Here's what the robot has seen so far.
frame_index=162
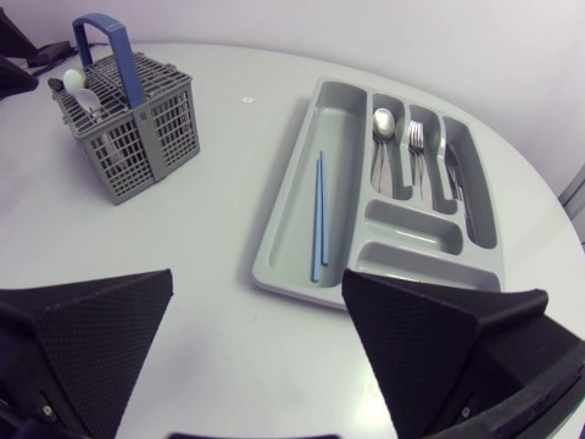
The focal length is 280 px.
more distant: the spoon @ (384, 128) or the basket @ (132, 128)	The spoon
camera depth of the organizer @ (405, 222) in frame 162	30.1cm
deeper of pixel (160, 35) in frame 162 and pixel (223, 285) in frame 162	Pixel (160, 35) in frame 162
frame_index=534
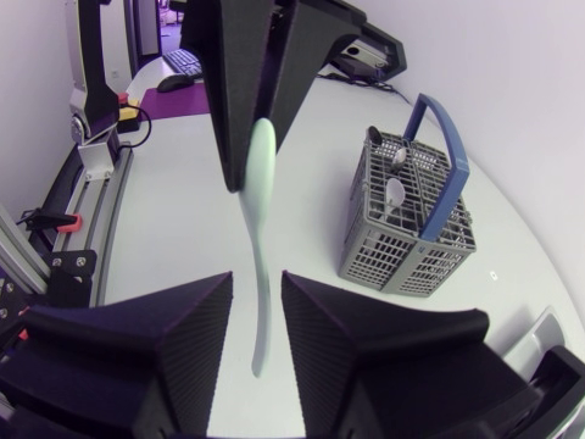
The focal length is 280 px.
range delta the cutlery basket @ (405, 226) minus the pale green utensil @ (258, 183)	20.4cm
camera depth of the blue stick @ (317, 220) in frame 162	31.3cm
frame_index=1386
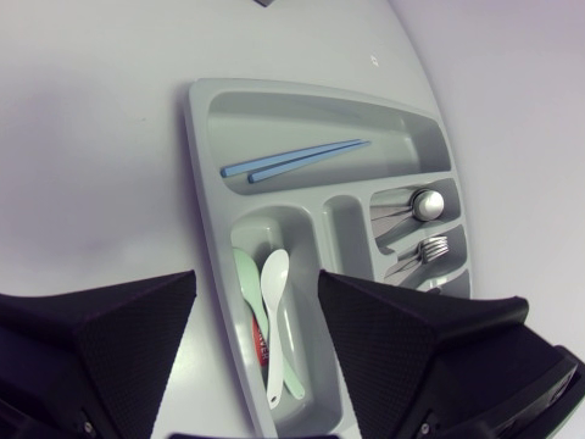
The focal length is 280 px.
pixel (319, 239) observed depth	18.6cm
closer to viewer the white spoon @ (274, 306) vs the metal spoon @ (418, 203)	The white spoon
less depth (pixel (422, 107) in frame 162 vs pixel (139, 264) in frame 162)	Pixel (139, 264) in frame 162
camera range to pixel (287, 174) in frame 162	29.6cm
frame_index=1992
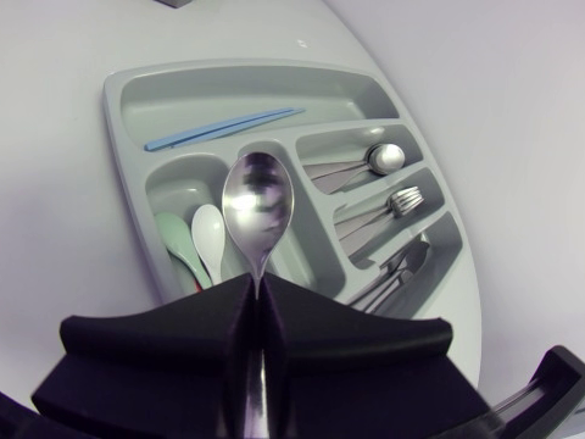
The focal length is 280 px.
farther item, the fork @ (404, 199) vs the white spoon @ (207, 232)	The fork
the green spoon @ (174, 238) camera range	17.1cm
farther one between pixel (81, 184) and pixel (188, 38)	Pixel (188, 38)
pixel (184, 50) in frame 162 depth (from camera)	60.4cm
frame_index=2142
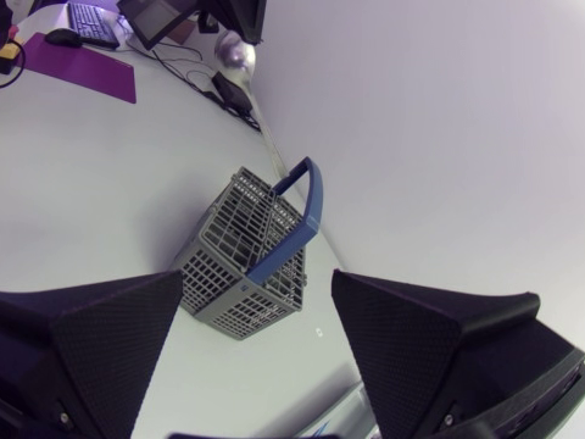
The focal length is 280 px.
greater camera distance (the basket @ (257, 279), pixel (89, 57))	Pixel (89, 57)
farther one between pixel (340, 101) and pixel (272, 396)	Pixel (340, 101)
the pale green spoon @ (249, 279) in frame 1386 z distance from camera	18.5cm
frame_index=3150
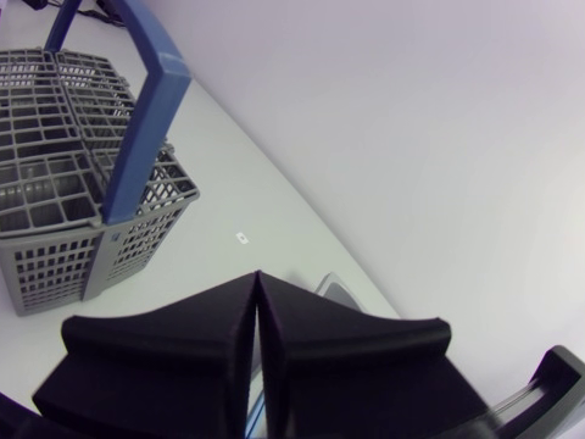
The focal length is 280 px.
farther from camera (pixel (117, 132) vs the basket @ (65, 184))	Pixel (117, 132)
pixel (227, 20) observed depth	59.7cm
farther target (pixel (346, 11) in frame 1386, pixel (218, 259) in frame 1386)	Pixel (346, 11) in frame 1386
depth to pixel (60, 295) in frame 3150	14.8cm
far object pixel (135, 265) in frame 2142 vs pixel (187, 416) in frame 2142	Pixel (135, 265) in frame 2142
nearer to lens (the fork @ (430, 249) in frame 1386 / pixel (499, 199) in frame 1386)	The fork @ (430, 249) in frame 1386
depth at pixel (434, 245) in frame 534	27.2cm
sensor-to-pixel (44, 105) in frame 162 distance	44.0cm
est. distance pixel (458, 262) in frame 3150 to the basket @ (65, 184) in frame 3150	65.2cm
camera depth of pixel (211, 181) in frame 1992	18.9cm
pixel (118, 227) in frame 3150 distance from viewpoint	13.3cm
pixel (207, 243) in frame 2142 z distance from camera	27.3cm
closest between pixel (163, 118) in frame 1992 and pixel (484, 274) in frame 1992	Pixel (163, 118) in frame 1992
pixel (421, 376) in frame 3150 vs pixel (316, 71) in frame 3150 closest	Pixel (421, 376) in frame 3150
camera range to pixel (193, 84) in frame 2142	87.5cm
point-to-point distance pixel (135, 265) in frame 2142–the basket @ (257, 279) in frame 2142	16.9cm
